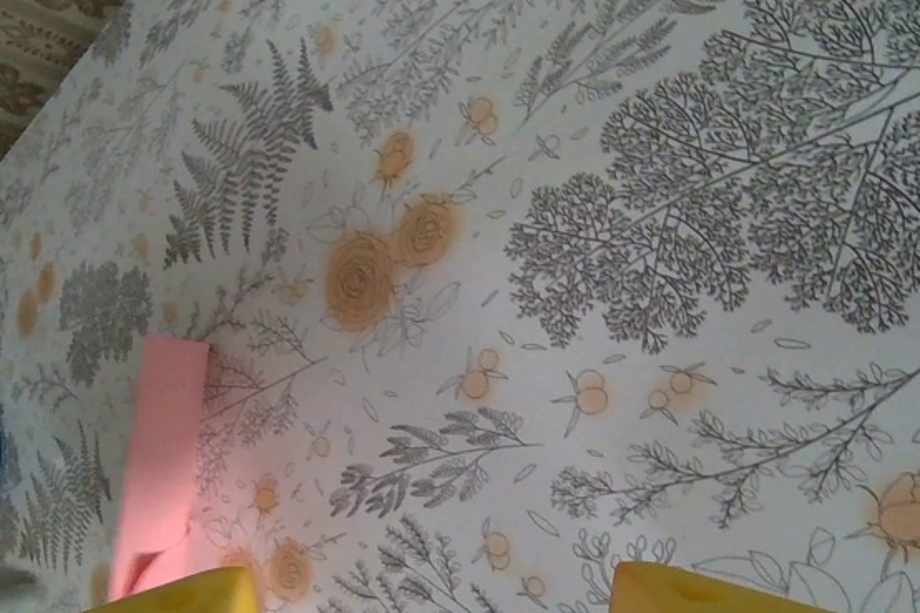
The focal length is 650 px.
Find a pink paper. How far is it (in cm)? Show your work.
Position in the image: (168, 412)
Edge pixels: (127, 467), (194, 477)
Size in the image = √((194 - 127)² + (477 - 467)²) = 68 px
Physical size ≈ 3.5 cm
Distance from the camera = focal length × physical size / size in the image = 650 × 3.5 / 68 = 33.5 cm
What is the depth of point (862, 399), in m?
0.173
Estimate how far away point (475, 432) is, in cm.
24.9
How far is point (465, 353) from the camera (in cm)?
25.4
